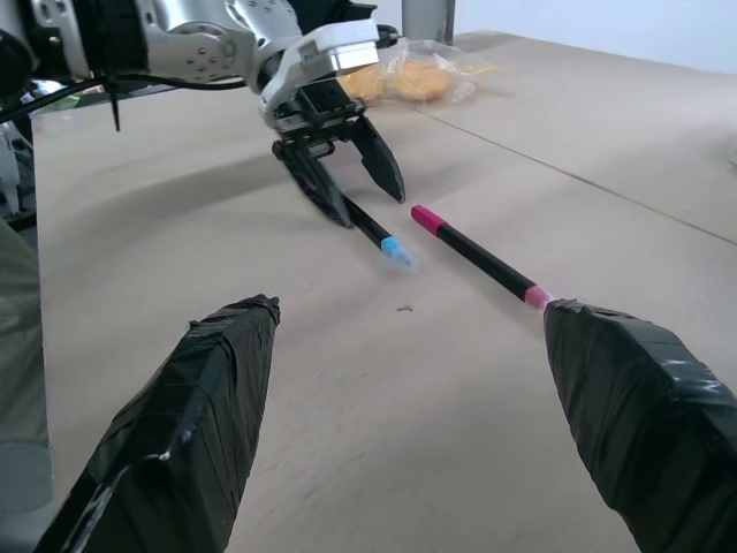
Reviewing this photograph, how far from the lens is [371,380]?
0.205 meters

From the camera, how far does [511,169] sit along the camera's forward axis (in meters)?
0.358

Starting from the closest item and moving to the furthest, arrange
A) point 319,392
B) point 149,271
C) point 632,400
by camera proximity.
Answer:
point 632,400 < point 319,392 < point 149,271

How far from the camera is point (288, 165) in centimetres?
32.1

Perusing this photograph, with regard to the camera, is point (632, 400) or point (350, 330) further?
point (350, 330)

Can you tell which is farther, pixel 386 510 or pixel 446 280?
pixel 446 280

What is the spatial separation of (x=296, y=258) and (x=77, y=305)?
13.3cm

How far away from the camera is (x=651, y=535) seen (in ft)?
0.212

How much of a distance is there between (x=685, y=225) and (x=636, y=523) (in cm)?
27.7

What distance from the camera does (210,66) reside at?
1.011 ft

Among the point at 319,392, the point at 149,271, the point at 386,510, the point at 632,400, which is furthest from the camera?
the point at 149,271

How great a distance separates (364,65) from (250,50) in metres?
0.100

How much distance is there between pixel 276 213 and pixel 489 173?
0.550 ft

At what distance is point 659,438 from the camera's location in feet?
0.205

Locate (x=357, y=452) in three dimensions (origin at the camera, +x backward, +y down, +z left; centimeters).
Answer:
(-17.8, 6.9, 0.3)

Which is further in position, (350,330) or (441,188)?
(441,188)

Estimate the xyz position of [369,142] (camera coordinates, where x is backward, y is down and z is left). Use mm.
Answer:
(-330, -98, -3)

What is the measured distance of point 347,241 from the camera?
0.958ft

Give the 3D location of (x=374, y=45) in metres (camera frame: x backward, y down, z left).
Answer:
(-0.253, -0.130, -0.006)

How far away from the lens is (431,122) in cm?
46.1

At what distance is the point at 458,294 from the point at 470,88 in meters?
0.351

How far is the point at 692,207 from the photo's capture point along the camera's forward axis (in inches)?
11.68

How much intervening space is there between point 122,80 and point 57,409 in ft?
0.706
